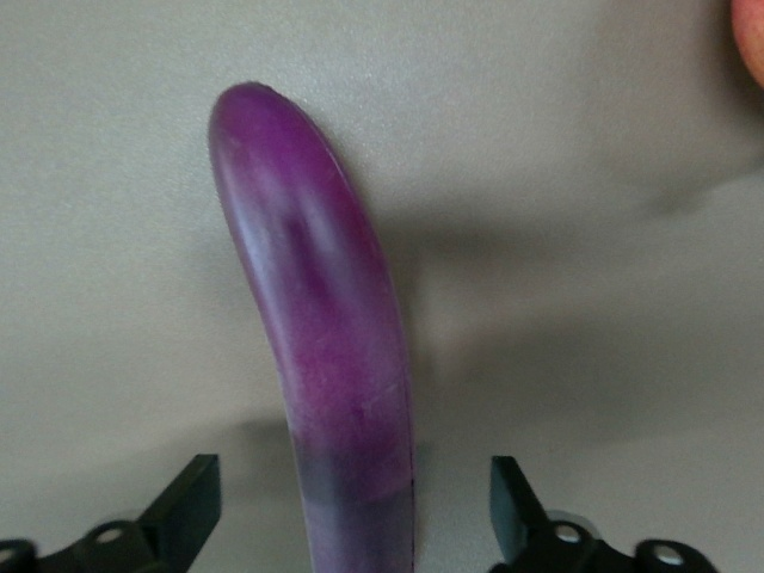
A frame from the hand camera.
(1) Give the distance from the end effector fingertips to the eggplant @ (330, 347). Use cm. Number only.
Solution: 5.9
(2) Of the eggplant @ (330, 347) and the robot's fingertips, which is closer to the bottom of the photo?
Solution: the robot's fingertips
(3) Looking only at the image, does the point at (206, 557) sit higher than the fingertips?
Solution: no
